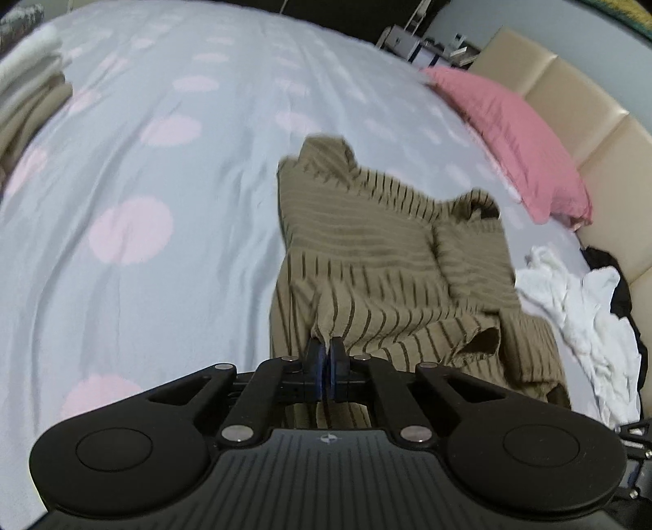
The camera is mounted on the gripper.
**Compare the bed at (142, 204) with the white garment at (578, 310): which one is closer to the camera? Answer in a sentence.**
Comparing how far the bed at (142, 204) and the white garment at (578, 310) are from the camera, the nearer is the bed.

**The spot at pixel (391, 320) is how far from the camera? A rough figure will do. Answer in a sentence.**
The spot at pixel (391, 320) is at a depth of 20 centimeters.

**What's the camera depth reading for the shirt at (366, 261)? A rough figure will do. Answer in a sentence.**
Along the camera's viewing axis, the shirt at (366, 261) is 25 centimeters out.

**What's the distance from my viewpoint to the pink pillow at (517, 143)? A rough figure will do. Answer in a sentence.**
The depth of the pink pillow at (517, 143) is 69 centimeters.

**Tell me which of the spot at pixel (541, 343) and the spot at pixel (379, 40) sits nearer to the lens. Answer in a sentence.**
Between the spot at pixel (541, 343) and the spot at pixel (379, 40), the lens is nearest to the spot at pixel (541, 343).

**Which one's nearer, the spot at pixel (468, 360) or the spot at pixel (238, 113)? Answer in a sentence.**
In the comparison between the spot at pixel (468, 360) and the spot at pixel (238, 113), the closer to the camera is the spot at pixel (468, 360).

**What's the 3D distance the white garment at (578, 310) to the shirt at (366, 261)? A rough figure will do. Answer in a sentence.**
A string stretched from the white garment at (578, 310) to the shirt at (366, 261) would measure 46 centimeters.

